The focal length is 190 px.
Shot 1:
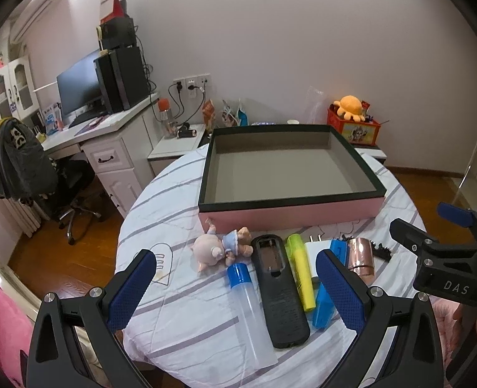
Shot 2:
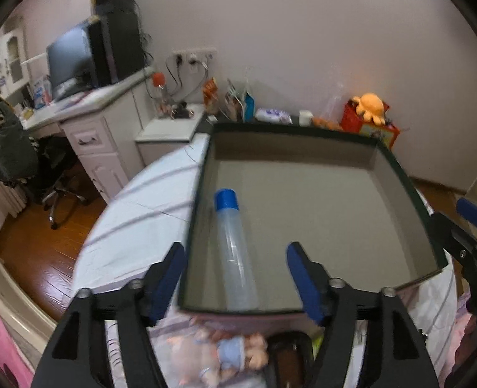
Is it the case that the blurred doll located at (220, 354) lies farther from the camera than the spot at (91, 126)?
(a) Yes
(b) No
(b) No
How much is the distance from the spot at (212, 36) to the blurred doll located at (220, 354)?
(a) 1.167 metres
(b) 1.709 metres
(a) 1.167 metres
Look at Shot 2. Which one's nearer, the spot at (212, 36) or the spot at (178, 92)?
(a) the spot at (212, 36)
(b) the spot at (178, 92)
(a) the spot at (212, 36)
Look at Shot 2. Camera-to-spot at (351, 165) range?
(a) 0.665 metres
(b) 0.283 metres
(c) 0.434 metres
(b) 0.283 metres
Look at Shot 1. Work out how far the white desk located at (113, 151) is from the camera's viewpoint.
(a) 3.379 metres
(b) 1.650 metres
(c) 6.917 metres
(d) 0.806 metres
(d) 0.806 metres
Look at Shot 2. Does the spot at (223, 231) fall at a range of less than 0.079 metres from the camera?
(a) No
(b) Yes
(a) No
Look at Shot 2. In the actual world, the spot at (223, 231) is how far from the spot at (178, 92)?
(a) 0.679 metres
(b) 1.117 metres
(b) 1.117 metres
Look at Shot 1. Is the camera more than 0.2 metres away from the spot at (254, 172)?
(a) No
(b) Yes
(b) Yes
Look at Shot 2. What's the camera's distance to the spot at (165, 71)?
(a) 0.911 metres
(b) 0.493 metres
(a) 0.911 metres
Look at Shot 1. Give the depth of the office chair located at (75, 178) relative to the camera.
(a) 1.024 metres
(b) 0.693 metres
(a) 1.024 metres
